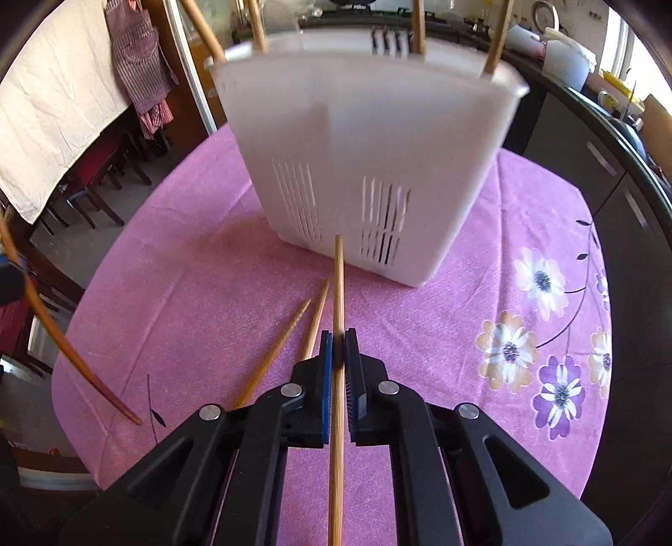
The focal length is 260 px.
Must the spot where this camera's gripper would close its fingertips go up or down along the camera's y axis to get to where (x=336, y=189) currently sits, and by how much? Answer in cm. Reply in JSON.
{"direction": "up", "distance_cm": 8.3}

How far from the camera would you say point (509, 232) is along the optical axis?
20.9 cm

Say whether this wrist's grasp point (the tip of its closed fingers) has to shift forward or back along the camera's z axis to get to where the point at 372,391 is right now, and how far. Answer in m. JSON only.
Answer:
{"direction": "back", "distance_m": 0.049}

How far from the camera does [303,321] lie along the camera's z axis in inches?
7.18

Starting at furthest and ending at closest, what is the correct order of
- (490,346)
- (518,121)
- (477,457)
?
(518,121)
(490,346)
(477,457)

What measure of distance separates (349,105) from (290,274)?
0.140m

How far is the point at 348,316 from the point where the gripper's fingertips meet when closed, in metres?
0.055

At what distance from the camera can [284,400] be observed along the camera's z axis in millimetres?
74

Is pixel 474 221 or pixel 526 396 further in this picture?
pixel 474 221

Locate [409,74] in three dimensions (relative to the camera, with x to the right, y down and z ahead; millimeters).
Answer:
(25, -66, 62)

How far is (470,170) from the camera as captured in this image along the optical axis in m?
0.085

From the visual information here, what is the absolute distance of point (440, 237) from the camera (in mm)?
128

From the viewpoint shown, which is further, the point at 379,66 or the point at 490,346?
the point at 490,346

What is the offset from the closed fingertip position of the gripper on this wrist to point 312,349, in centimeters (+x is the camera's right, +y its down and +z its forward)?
(-1.6, 1.2, 4.1)

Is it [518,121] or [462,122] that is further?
[518,121]

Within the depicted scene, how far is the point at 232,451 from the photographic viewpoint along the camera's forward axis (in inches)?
2.40

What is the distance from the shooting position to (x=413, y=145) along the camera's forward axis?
0.291 ft

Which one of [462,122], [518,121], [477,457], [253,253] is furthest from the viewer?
[518,121]

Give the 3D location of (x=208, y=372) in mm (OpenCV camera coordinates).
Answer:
(-93, 71, 166)

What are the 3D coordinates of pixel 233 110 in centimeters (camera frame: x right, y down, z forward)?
(-5.1, -8.5, 10.5)

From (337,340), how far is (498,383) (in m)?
0.131

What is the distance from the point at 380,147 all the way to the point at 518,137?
3.412 feet

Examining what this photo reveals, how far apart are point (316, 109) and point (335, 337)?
10.1cm

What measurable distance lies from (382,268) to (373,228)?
1.73 inches

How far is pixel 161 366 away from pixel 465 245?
0.278 metres

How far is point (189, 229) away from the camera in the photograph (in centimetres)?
23.5

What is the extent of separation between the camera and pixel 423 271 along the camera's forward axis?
16.3cm
